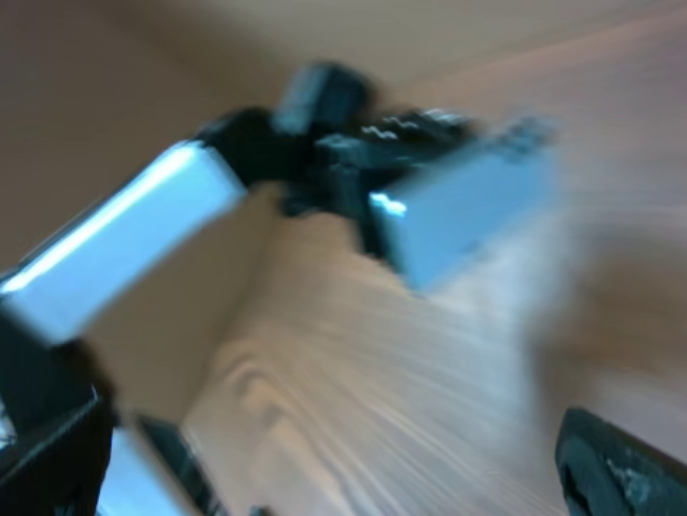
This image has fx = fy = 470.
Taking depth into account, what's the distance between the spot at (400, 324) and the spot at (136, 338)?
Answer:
roughly 60.7cm
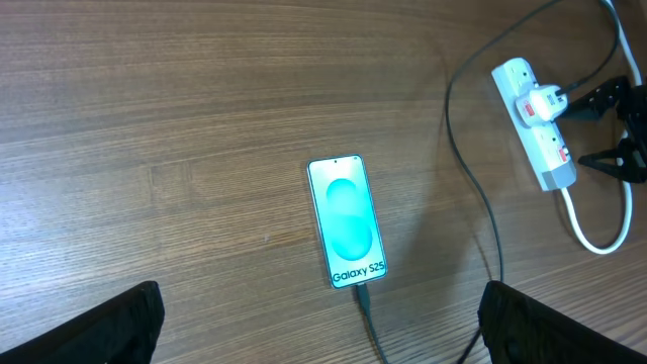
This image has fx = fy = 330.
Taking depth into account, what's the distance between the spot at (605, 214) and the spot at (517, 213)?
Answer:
roughly 19.1cm
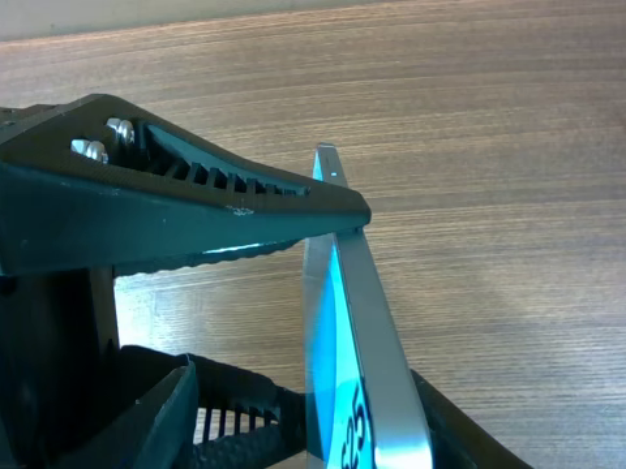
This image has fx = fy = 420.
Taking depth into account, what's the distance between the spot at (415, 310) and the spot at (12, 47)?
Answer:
roughly 48.3cm
